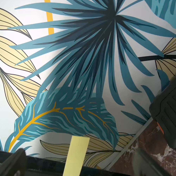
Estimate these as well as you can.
what depth is the surface at [34, 80] at
0.385 meters or so.

Measure the straight-line distance from the surface at [106, 151] to the surface at [89, 93].
Approximately 0.298 meters.

Does the camera see the surface at [84, 105] at a greater distance than the surface at [23, 43]? (yes/no)
Yes.

Relative to the camera, is the surface at [49, 45] farther off than the surface at [89, 93]? (yes/no)
No.

